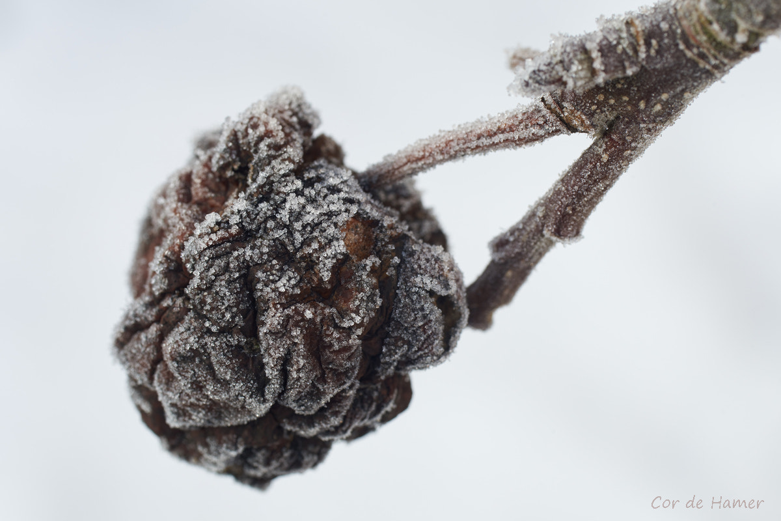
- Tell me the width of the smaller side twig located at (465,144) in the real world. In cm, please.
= 0.3
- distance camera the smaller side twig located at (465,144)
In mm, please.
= 69
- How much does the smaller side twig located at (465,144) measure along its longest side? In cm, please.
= 2.0
